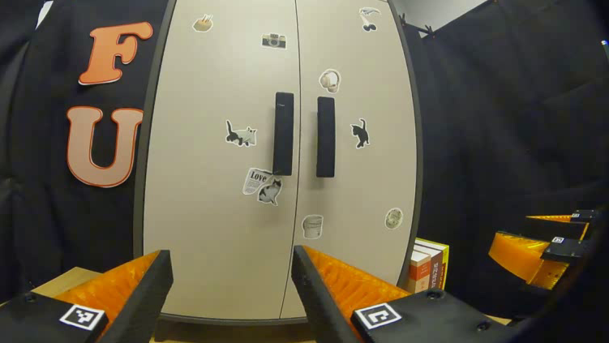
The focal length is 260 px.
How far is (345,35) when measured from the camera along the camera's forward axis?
454 millimetres

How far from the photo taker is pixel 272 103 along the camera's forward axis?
0.412 metres

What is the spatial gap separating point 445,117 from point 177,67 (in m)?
1.318

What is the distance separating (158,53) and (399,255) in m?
0.640

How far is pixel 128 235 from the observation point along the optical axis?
2.708 ft

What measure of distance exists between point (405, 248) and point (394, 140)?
25.3cm

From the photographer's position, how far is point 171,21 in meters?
0.353

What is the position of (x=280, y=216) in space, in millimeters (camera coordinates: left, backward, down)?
(36, -427, 84)

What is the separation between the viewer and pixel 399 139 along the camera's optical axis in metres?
0.486

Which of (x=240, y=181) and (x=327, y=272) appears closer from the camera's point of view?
(x=327, y=272)

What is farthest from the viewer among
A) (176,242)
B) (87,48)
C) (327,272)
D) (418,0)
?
(418,0)

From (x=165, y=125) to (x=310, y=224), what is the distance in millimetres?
305

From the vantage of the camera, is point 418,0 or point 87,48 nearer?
point 87,48

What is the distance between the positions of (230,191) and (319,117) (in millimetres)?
194

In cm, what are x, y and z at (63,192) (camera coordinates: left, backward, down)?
(91.1, -69.1, 14.4)

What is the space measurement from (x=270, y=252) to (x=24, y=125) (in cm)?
106.1

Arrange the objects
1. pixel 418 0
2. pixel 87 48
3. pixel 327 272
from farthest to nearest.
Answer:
pixel 418 0
pixel 87 48
pixel 327 272

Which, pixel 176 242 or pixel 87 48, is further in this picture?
pixel 87 48

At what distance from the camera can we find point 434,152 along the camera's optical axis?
1223mm

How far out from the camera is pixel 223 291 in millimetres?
413

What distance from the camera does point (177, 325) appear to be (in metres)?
0.509

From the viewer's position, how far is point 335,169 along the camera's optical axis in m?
0.448

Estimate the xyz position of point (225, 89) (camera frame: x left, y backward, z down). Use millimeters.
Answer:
(125, -388, -151)
